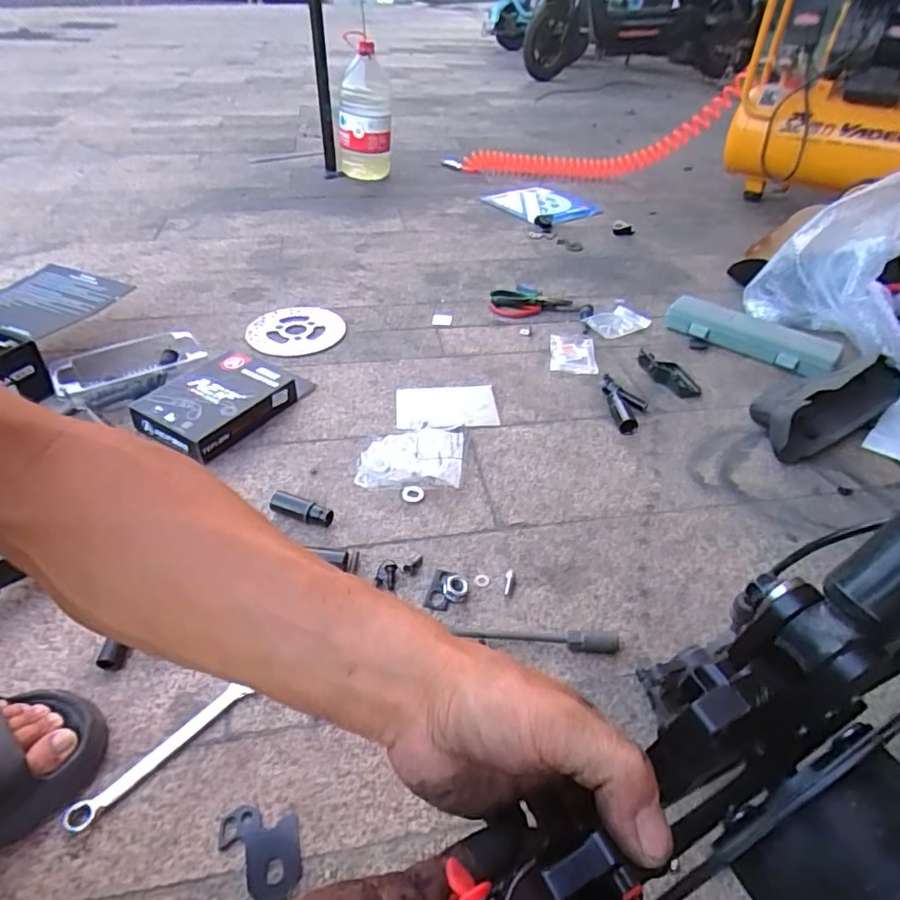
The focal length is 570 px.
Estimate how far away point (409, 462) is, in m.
0.767
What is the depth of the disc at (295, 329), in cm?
102.5
